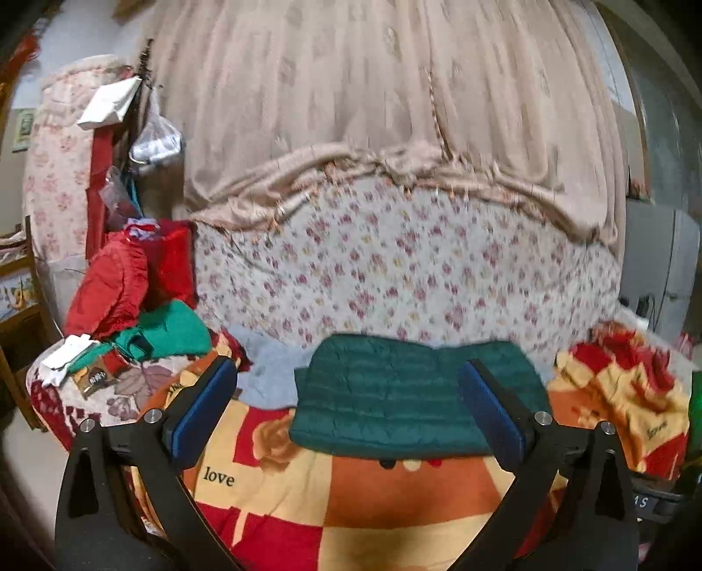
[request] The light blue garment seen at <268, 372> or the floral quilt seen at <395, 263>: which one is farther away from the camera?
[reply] the floral quilt
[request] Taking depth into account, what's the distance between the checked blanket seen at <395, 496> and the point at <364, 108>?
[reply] 115.1cm
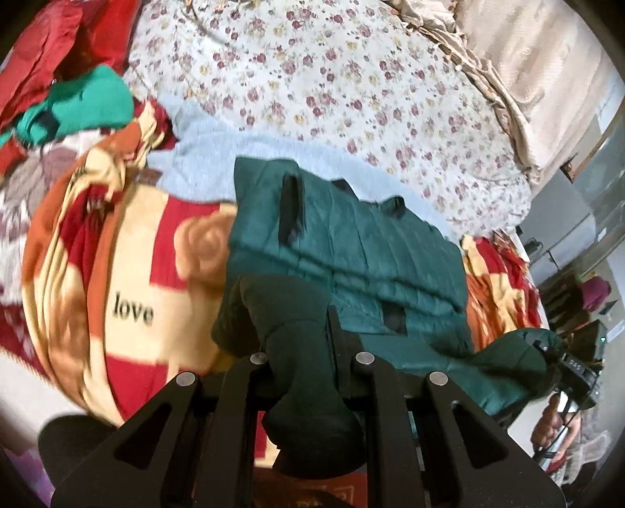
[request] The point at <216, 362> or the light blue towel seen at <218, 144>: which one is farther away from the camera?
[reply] the light blue towel seen at <218, 144>
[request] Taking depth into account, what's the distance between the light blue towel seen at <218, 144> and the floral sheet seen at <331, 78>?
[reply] 30.0cm
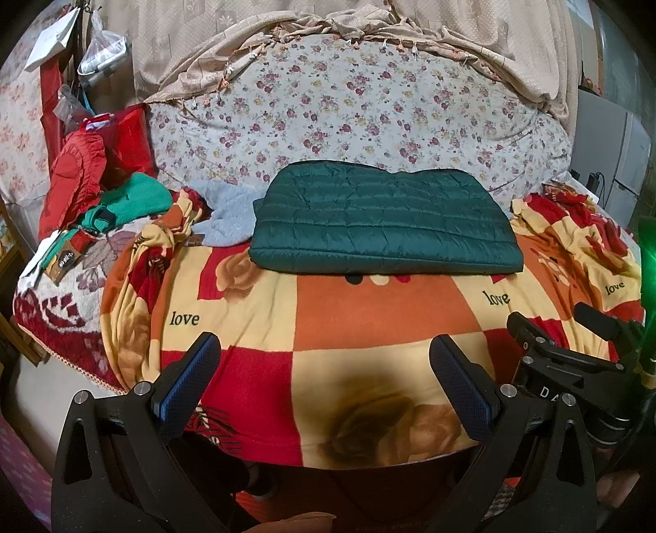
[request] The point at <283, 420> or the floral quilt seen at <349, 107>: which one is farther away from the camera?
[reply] the floral quilt seen at <349, 107>
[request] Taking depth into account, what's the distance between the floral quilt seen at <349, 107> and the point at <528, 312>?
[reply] 63.2cm
